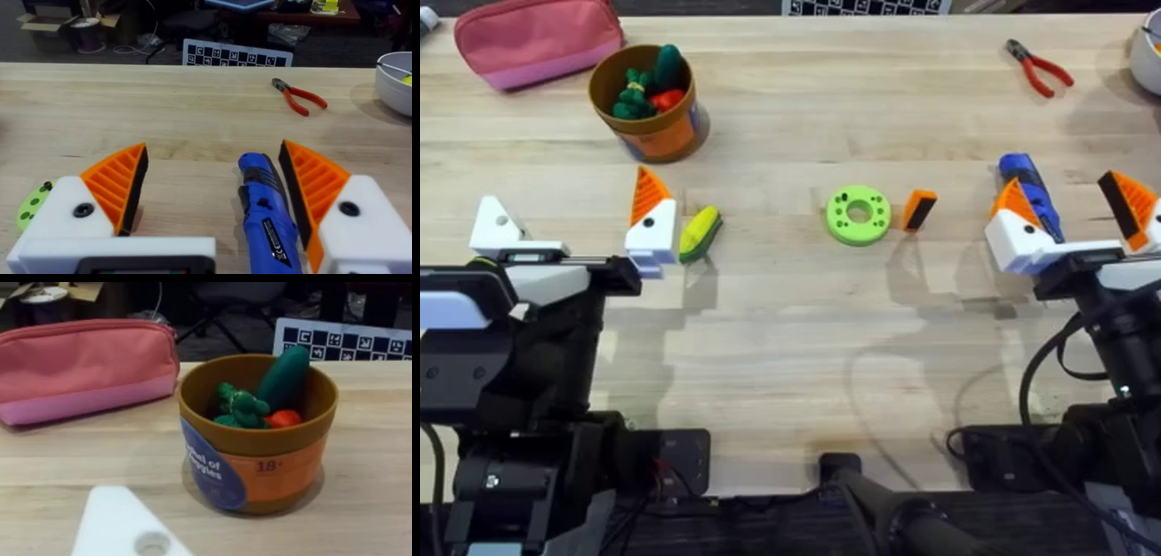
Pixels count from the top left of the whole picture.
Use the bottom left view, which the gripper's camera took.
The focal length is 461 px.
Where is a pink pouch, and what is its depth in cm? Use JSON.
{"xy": [77, 366], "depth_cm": 53.6}
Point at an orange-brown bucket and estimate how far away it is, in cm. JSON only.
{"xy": [253, 435], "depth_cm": 35.5}
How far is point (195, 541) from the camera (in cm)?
38.5
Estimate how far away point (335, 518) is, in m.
0.41
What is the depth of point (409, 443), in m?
0.50
